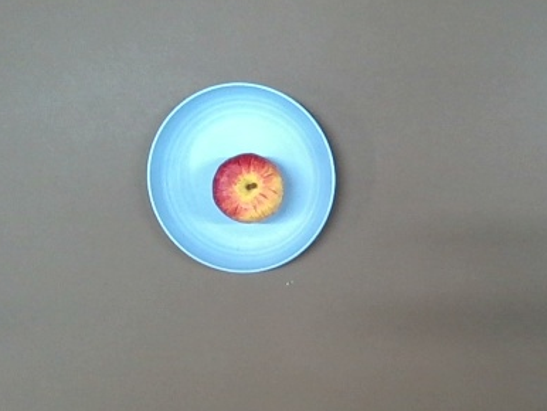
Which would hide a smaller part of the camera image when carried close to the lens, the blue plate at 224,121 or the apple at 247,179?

The apple

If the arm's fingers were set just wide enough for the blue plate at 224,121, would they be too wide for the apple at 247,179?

Yes

